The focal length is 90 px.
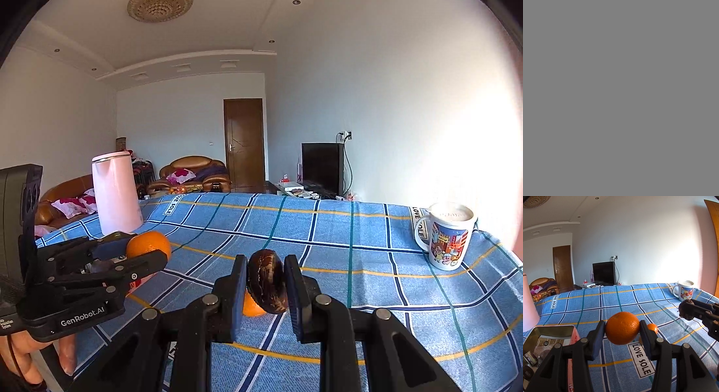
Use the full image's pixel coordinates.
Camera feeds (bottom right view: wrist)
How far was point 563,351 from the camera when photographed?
0.192 ft

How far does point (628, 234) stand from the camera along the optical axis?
4.420 ft

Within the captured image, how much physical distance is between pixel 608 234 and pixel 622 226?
1.451ft

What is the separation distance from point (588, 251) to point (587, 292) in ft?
8.244

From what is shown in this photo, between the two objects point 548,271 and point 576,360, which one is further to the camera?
point 548,271

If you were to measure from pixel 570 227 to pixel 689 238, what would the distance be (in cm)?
411.2

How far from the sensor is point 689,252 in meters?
0.803

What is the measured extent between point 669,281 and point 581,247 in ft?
9.927

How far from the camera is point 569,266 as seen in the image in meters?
3.727

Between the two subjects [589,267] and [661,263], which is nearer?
[661,263]

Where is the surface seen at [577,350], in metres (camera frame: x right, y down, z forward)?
(-0.036, 0.045, 0.060)

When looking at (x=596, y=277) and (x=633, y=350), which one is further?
(x=596, y=277)

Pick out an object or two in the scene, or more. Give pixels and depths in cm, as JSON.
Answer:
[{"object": "blue plaid bedcover", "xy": [655, 304], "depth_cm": 37.9}]

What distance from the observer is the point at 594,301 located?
1.249ft

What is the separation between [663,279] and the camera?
117.8cm

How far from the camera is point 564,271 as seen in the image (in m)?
3.635

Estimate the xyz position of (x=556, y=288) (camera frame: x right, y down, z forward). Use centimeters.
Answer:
(-225.5, -22.0, 265.6)

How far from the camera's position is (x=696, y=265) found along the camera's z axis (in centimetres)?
79.1
